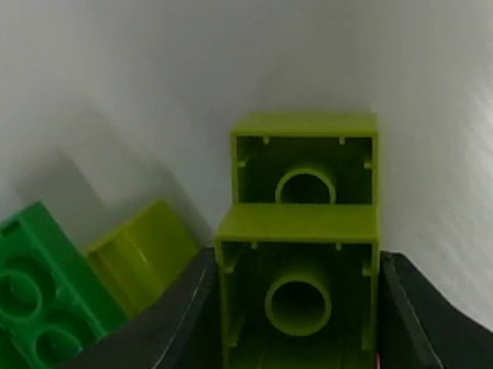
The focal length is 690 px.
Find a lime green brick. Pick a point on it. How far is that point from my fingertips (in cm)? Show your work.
Where the fingertips would meet: at (301, 266), depth ≈ 14.9 cm
Lime green brick: at (140, 258), depth ≈ 16.4 cm
Ahead = object depth - fingertip depth = 16.4 - 14.9 = 1.5 cm
Right of the fingertips ≈ -3.9 cm
Down from the fingertips ≈ 0.0 cm
Distance = √(ahead² + right² + down²) = √(1.5² + (-3.9)² + 0.0²) = 4.2 cm
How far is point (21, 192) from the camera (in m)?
0.182
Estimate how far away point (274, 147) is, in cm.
14.8
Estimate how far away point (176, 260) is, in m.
0.171
